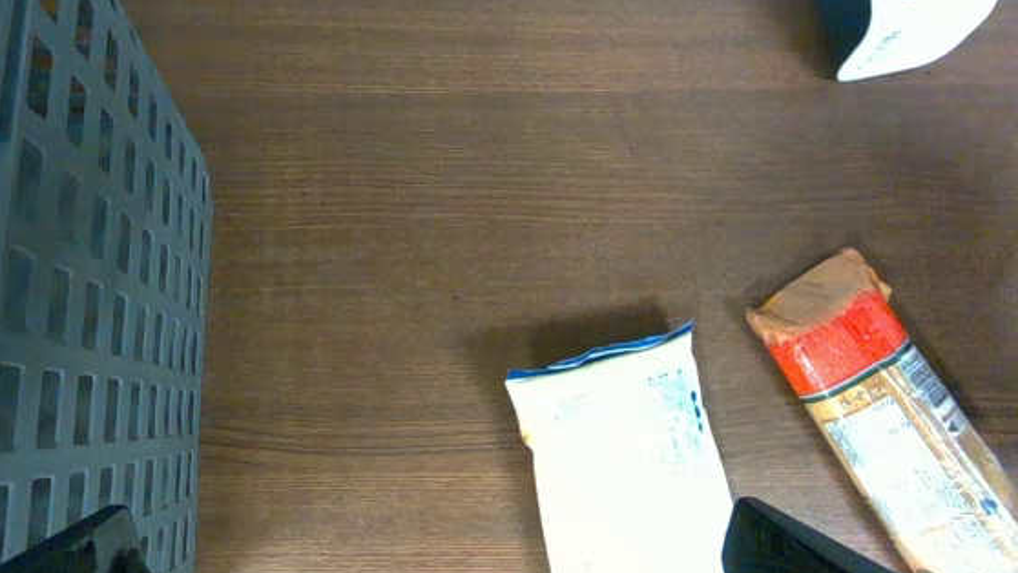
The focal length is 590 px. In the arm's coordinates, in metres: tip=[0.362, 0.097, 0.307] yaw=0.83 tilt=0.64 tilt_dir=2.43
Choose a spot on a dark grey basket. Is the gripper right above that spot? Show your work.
Dark grey basket: at (30, 203)
Going straight down, the gripper lands at: (442, 461)
Offset right in the image ≈ -0.138 m
Offset up in the image ≈ 0.090 m
Image right, in the arm's axes = (cos(yaw), sin(yaw)) = (cos(0.83), sin(0.83)) = (0.675, 0.738)
Image up, in the arm's axes = (-sin(yaw), cos(yaw)) = (-0.738, 0.675)
Move = offset right * image right + offset up * image up = -0.138 * (0.675, 0.738) + 0.090 * (-0.738, 0.675) = (-0.160, -0.041) m
New position = tip + move = (0.362, 0.097) + (-0.160, -0.041) = (0.202, 0.056) m
Distance to move = sqrt((-0.160)^2 + (-0.041)^2) = 0.165 m
Lined up (within 0.02 m)? 0.165 >= 0.02, so no
